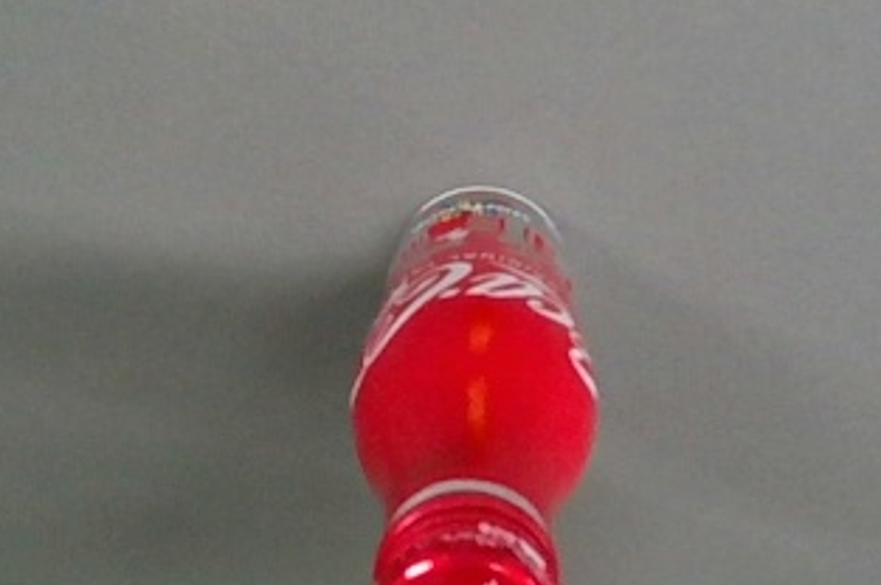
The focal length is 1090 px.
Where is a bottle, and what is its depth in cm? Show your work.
Position in the image: (474, 392)
Endpoints: (356, 444), (592, 444)
Size in pixels = 592 − 356 = 236 px
Real size ≈ 4.6 cm
Depth = focal length × real size / size in pixels = 1090 × 4.6 / 236 = 21.2 cm
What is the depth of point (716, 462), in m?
0.349
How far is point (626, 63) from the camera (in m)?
0.308
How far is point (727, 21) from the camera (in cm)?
30.5
